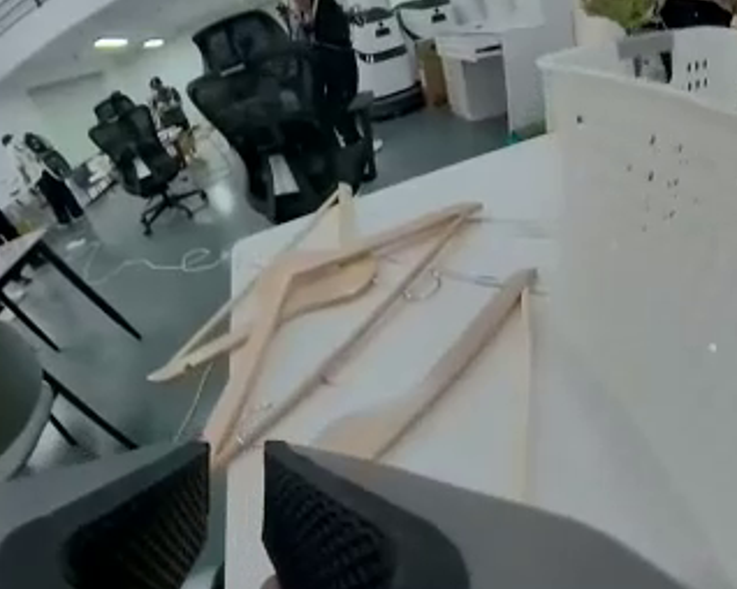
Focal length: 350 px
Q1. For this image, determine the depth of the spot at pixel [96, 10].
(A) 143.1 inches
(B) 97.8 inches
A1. B

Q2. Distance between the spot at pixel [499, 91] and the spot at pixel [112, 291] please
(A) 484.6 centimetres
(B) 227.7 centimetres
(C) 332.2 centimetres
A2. C

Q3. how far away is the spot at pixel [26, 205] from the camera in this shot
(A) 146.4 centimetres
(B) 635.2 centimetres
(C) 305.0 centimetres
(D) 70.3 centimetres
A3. C

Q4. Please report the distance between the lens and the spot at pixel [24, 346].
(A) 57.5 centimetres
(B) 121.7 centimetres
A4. A

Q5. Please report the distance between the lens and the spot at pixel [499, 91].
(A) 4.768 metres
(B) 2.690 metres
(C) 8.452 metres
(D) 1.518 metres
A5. B

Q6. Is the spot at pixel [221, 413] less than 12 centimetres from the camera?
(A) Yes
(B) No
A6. B

